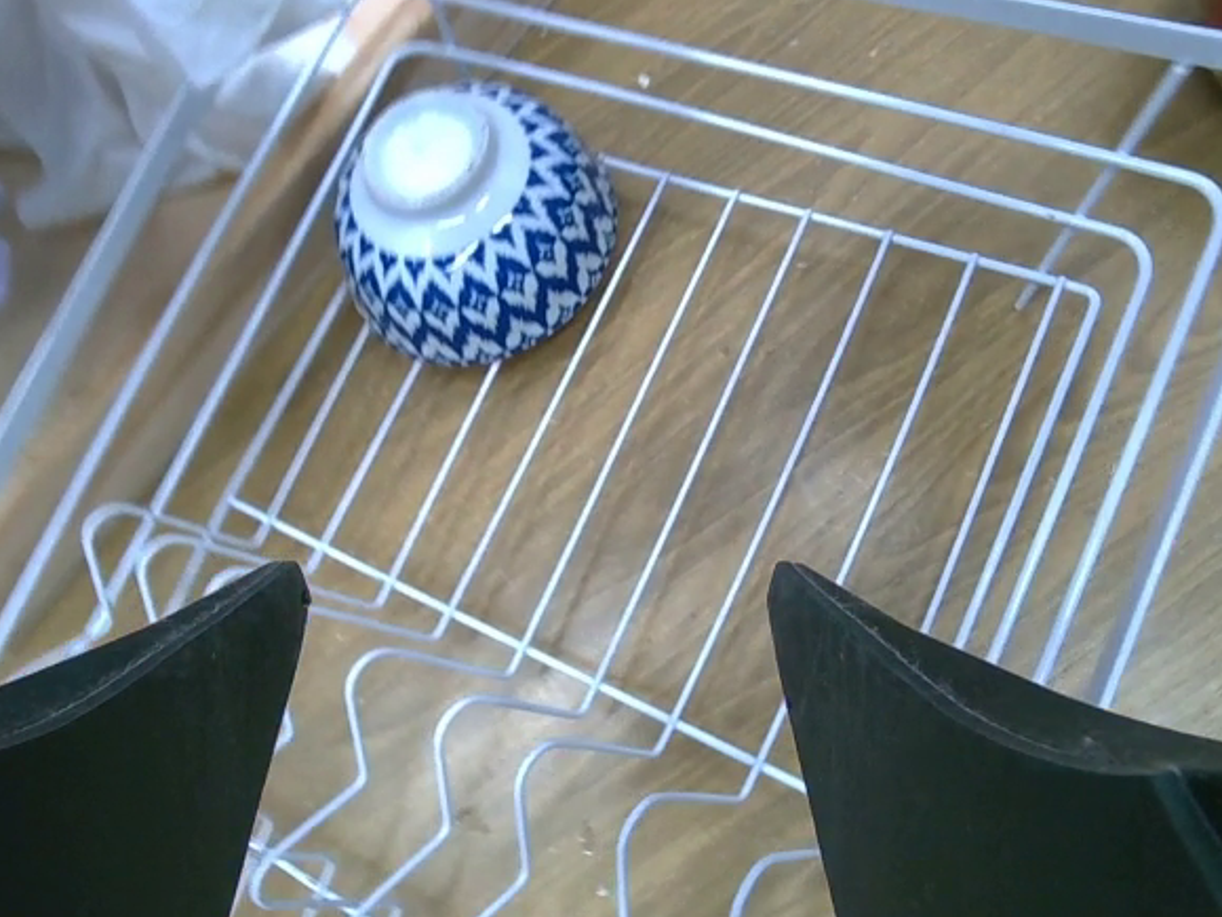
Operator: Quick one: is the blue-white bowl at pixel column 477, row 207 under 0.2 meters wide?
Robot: yep
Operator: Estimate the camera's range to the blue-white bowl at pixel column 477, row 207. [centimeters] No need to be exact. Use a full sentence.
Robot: The range from the camera to the blue-white bowl at pixel column 477, row 207 is 29 centimeters.
